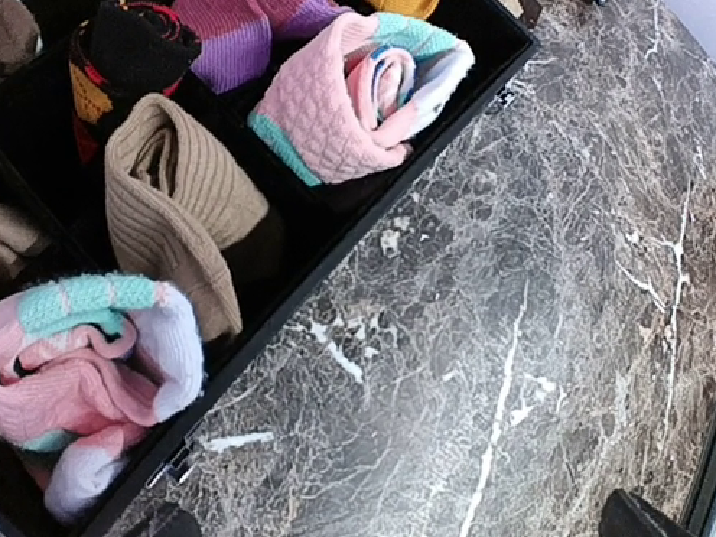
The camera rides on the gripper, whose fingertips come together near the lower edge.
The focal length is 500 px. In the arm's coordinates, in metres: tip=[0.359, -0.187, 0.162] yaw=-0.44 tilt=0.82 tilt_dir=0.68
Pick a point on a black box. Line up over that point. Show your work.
Black box: pixel (6, 132)
Spot straight below the gripper: (271, 469)
Offset right in the picture ≈ -0.143 m
Offset up in the picture ≈ 0.137 m
Picture right, in the arm's axes = (cos(yaw), sin(yaw)) = (cos(-0.44), sin(-0.44)) = (0.905, -0.426)
Picture up, in the arm's axes = (-sin(yaw), cos(yaw)) = (0.426, 0.905)
Move = offset right × picture right + offset up × picture up = -0.143 × (0.905, -0.426) + 0.137 × (0.426, 0.905) = (-0.071, 0.185) m
Goal = tip + move = (0.359, -0.187) + (-0.071, 0.185) = (0.288, -0.002) m
Length of the move = √((-0.071)² + 0.185²) = 0.198 m
Lined up before the move (within 0.02 m)? 0.198 ≥ 0.02, so no
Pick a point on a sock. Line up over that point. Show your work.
Sock: pixel (134, 51)
Spot straight below the gripper: (271, 469)
Offset right in the picture ≈ -0.077 m
Offset up in the picture ≈ 0.143 m
Picture right, in the arm's axes = (cos(yaw), sin(yaw)) = (cos(-0.44), sin(-0.44)) = (0.905, -0.426)
Picture up, in the arm's axes = (-sin(yaw), cos(yaw)) = (0.426, 0.905)
Move = offset right × picture right + offset up × picture up = -0.077 × (0.905, -0.426) + 0.143 × (0.426, 0.905) = (-0.009, 0.162) m
Goal = tip + move = (0.359, -0.187) + (-0.009, 0.162) = (0.350, -0.025) m
Length of the move = √((-0.009)² + 0.162²) = 0.162 m
Lined up before the move (within 0.02 m)? 0.162 ≥ 0.02, so no
